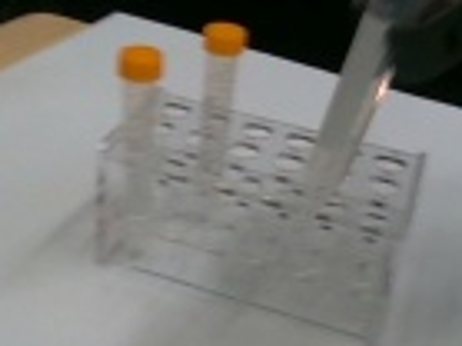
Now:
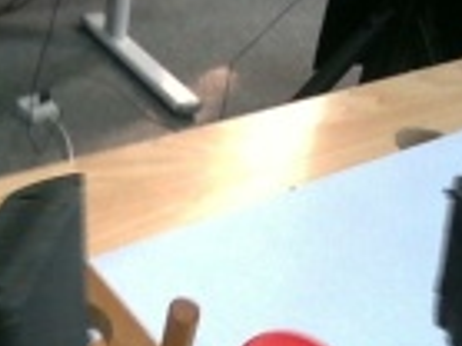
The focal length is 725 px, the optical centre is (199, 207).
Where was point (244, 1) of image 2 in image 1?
out of view
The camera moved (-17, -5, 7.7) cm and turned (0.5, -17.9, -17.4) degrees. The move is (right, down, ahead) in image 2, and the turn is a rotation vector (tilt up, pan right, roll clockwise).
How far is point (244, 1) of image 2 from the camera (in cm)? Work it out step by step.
Same point in image 1: out of view, so can't triangulate
Estimated depth ≈ 227.9 cm
